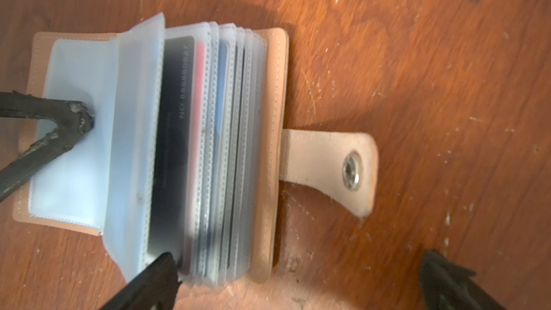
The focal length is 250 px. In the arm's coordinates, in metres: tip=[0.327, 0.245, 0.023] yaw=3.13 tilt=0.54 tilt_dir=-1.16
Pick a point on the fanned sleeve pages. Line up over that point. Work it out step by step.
Fanned sleeve pages: pixel (223, 146)
Spot straight below the gripper: (309, 250)
Gap right in the picture ≈ -0.029 m
Gap up in the picture ≈ 0.044 m
Picture right, in the arm's axes = (cos(yaw), sin(yaw)) = (cos(3.13), sin(3.13)) = (-1.000, 0.012)
Picture up, in the arm's axes = (-sin(yaw), cos(yaw)) = (-0.012, -1.000)
Move = gap right × picture right + gap up × picture up = -0.029 × (-1.000, 0.012) + 0.044 × (-0.012, -1.000) = (0.028, -0.044) m
Target = tip + move = (0.327, 0.245) + (0.028, -0.044) = (0.355, 0.201) m
Length of the move = √(0.028² + (-0.044)²) = 0.052 m
Lined up to begin with (within 0.02 m)? 0.052 ≥ 0.02, so no
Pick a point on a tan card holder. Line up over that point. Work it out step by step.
Tan card holder: pixel (277, 155)
Spot straight below the gripper: (309, 250)
Gap right in the picture ≈ -0.013 m
Gap up in the picture ≈ 0.040 m
Picture right, in the arm's axes = (cos(yaw), sin(yaw)) = (cos(3.13), sin(3.13)) = (-1.000, 0.012)
Picture up, in the arm's axes = (-sin(yaw), cos(yaw)) = (-0.012, -1.000)
Move = gap right × picture right + gap up × picture up = -0.013 × (-1.000, 0.012) + 0.040 × (-0.012, -1.000) = (0.013, -0.040) m
Target = tip + move = (0.327, 0.245) + (0.013, -0.040) = (0.340, 0.205) m
Length of the move = √(0.013² + (-0.040)²) = 0.042 m
Lined up to begin with (within 0.02 m)? 0.042 ≥ 0.02, so no
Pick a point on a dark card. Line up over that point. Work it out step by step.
Dark card: pixel (173, 138)
Spot straight below the gripper: (309, 250)
Gap right in the picture ≈ -0.046 m
Gap up in the picture ≈ 0.045 m
Picture right, in the arm's axes = (cos(yaw), sin(yaw)) = (cos(3.13), sin(3.13)) = (-1.000, 0.012)
Picture up, in the arm's axes = (-sin(yaw), cos(yaw)) = (-0.012, -1.000)
Move = gap right × picture right + gap up × picture up = -0.046 × (-1.000, 0.012) + 0.045 × (-0.012, -1.000) = (0.045, -0.046) m
Target = tip + move = (0.327, 0.245) + (0.045, -0.046) = (0.372, 0.199) m
Length of the move = √(0.045² + (-0.046)²) = 0.064 m
Lined up to begin with (within 0.02 m)? 0.064 ≥ 0.02, so no
